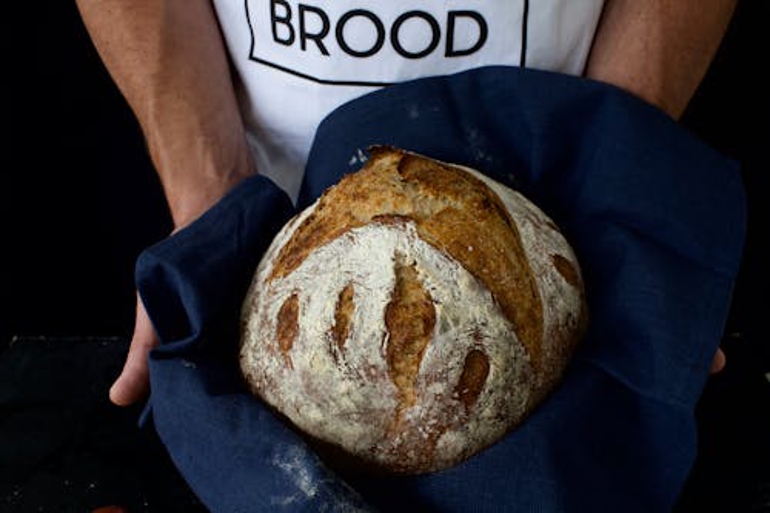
What's the distance from my viewpoint to the blue cloth at (618, 244) (metres)?

0.893 metres

depth of the round sourdough loaf at (413, 315)
In metres, please.

0.827 metres

From the camera, how far is pixel (495, 214) (metres)?

0.871 metres

Depth of pixel (646, 424) from the viewer (metres)?

0.860 metres

What depth would a depth sensor at the camera report for pixel (382, 68) (metres)?

0.966 metres

Would you say pixel (616, 385) sits under 0.4 metres away from the camera?

no

